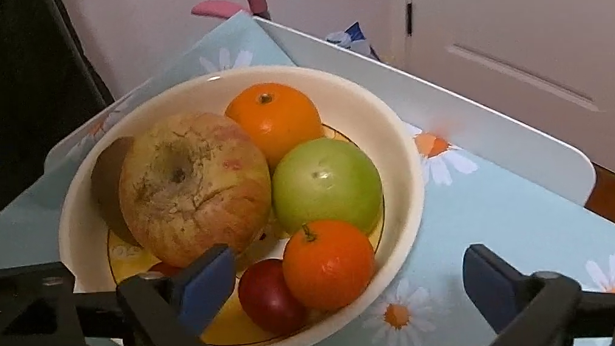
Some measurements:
### Given that the bowl at pixel x=101, y=259 won't move, must the orange at pixel x=327, y=259 go left or right to reach it? Answer in JSON.
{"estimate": "left"}

### one word, left or right: which side of the green apple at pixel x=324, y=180 is the bowl at pixel x=101, y=259 on in the picture? Answer in JSON.
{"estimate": "left"}

### Quick one: the orange at pixel x=327, y=259 narrower than 7 centimeters? Answer in JSON.
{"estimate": true}

